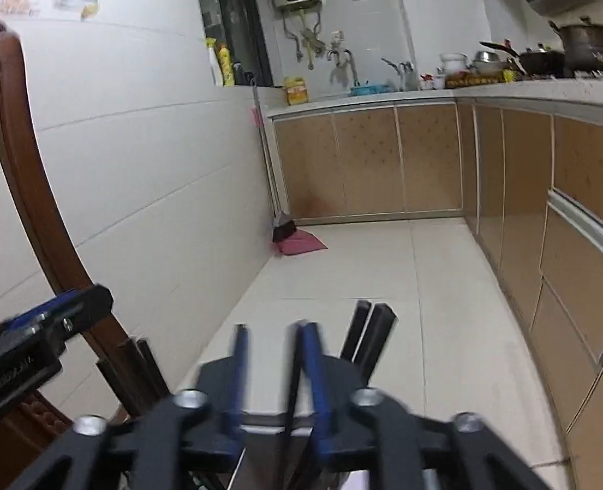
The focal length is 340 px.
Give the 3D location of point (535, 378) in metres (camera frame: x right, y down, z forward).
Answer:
(0.712, 0.393, 0.771)

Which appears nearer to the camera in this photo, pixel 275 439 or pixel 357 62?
pixel 275 439

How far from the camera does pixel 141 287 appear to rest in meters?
0.90

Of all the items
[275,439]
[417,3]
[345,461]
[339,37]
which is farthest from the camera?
[339,37]

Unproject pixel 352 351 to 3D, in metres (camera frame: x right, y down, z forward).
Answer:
(0.026, 0.054, 0.163)

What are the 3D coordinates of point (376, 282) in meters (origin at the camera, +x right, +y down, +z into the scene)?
(0.334, 0.165, 1.472)

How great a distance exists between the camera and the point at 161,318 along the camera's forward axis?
3.225 ft

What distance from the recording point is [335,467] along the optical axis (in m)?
0.07

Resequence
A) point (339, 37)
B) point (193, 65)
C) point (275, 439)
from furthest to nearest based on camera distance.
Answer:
1. point (339, 37)
2. point (193, 65)
3. point (275, 439)

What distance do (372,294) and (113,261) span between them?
39.51 inches

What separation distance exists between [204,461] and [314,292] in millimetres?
1431

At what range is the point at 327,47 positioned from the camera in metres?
2.17

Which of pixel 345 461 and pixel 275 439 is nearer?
pixel 345 461

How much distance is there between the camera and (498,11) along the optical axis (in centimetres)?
142.0

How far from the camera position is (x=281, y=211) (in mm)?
1934

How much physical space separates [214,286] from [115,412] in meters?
0.66

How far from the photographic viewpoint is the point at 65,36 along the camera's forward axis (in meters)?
0.58

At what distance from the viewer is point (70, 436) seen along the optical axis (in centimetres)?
5.8

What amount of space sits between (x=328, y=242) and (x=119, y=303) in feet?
4.38

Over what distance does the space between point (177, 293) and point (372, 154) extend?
1420mm

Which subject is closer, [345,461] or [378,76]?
[345,461]

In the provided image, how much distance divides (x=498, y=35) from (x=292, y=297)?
1989mm

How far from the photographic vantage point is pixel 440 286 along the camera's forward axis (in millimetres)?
1349
